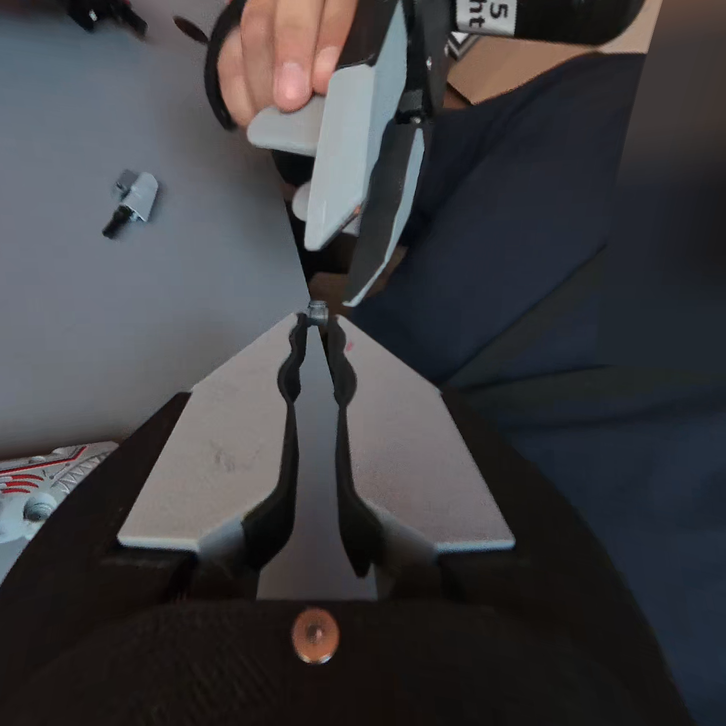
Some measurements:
which is deeper the point at (x=289, y=1) or the point at (x=537, y=245)
the point at (x=537, y=245)
which is deeper the point at (x=557, y=38) or the point at (x=345, y=455)
the point at (x=557, y=38)
which is deeper the point at (x=682, y=485) or the point at (x=18, y=449)
the point at (x=682, y=485)
